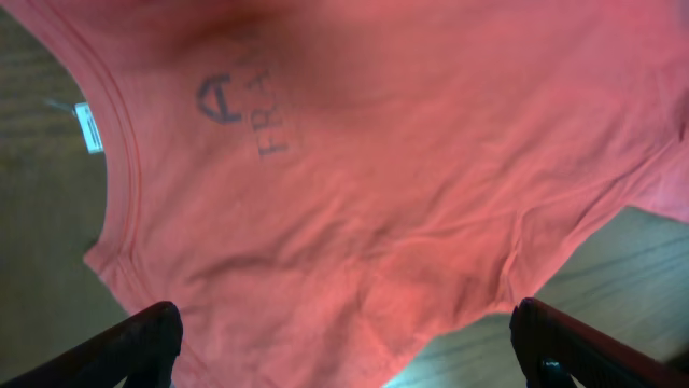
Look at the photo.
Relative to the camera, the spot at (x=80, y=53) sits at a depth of 24 cm.
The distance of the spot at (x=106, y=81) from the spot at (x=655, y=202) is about 51 cm.
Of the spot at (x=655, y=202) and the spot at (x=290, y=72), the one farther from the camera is the spot at (x=655, y=202).
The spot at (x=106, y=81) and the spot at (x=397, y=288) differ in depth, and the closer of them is the spot at (x=106, y=81).
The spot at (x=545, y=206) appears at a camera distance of 33 cm.
